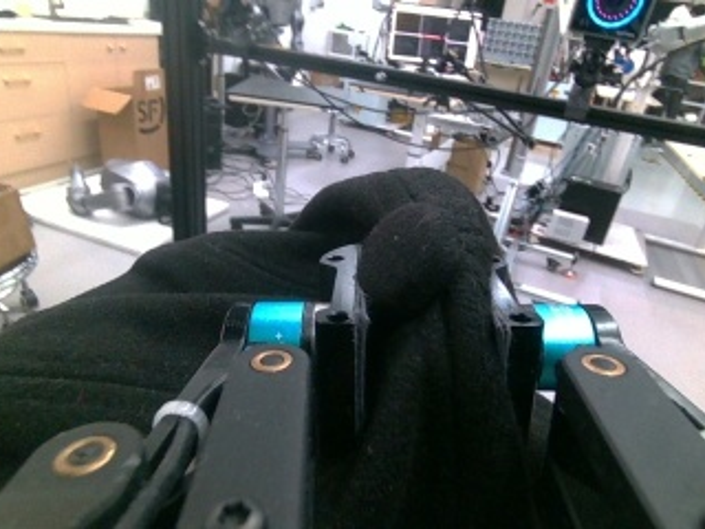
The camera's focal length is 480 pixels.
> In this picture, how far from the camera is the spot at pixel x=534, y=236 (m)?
The distance between the camera and the spot at pixel x=534, y=236 comes out to 2.98 m.
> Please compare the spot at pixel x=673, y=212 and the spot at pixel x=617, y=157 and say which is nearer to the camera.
For the spot at pixel x=673, y=212 versus the spot at pixel x=617, y=157, closer to the camera is the spot at pixel x=617, y=157.
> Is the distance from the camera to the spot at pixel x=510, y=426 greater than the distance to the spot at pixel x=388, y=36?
nope
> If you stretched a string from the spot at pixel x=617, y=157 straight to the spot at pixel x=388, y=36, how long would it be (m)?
In the real scene, the spot at pixel x=617, y=157 and the spot at pixel x=388, y=36 are separated by 1.60 m, point to point.
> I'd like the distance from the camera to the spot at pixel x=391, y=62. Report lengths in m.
The depth of the spot at pixel x=391, y=62 is 2.95 m.
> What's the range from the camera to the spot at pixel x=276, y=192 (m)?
The depth of the spot at pixel x=276, y=192 is 2.72 m.
